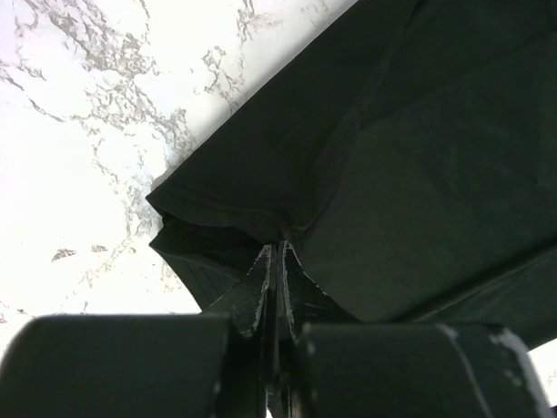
Now find how far point (177, 255) is from the cloth at pixel (421, 168). Measure in cm.
=> 16.2 cm
How far is it from point (519, 147) over to point (45, 189)? Measure in cm.
=> 29.2 cm
The cloth at pixel (421, 168) is how far from the camera? Measure in cm.
=> 22.7 cm
Measure point (80, 402) to point (198, 116), straight line. Measure in cm.
=> 18.0 cm
Depth estimate for point (45, 189), please. Measure in cm.
=> 19.5 cm
Roughly how far is point (350, 51) from point (368, 241) in the actual scene? Measure in cm.
=> 11.9 cm
How far away does point (198, 116) sit from the point where this was shot? Measure in cm.
=> 19.5 cm
